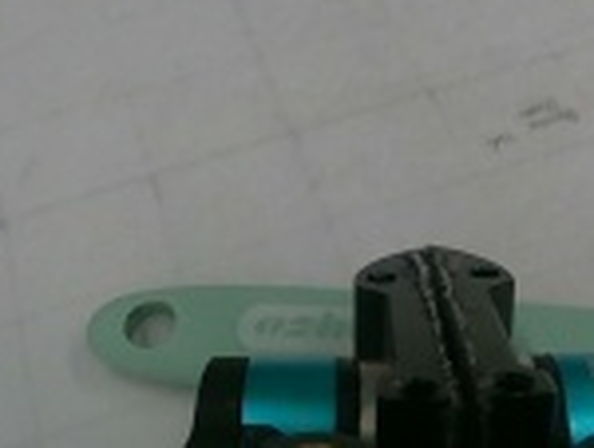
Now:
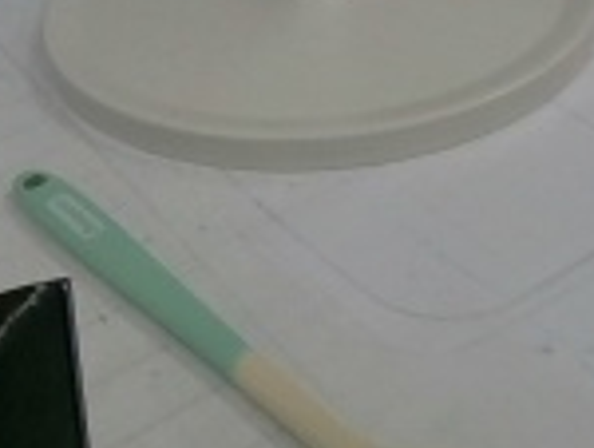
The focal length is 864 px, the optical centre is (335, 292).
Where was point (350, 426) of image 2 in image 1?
out of view
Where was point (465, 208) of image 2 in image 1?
out of view
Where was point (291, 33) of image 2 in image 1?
out of view
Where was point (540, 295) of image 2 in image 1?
out of view
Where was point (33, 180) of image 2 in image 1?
out of view
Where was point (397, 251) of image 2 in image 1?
out of view
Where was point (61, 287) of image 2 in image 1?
on the gripper
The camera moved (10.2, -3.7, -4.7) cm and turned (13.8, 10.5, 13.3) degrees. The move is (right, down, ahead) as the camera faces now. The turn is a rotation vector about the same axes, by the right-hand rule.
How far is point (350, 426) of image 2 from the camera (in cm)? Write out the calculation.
Same point in image 1: out of view, so can't triangulate
Estimated depth ≈ 18.9 cm
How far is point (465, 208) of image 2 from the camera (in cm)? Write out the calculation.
Same point in image 1: out of view, so can't triangulate
Estimated depth ≈ 24.2 cm
